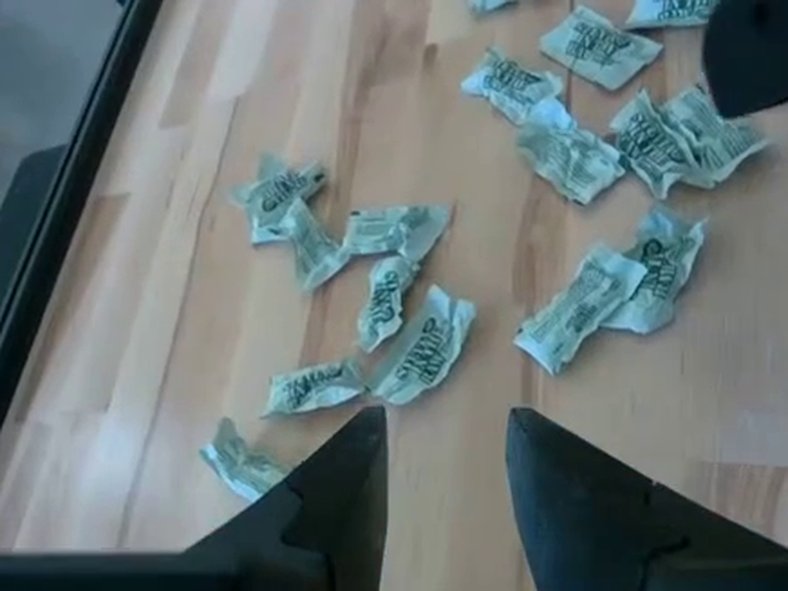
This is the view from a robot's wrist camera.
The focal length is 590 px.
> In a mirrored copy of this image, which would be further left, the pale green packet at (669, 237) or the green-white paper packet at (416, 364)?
the pale green packet
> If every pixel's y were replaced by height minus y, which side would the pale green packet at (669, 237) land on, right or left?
right
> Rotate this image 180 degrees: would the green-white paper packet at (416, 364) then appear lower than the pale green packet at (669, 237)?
no
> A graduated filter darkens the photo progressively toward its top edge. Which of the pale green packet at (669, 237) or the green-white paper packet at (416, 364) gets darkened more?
the pale green packet
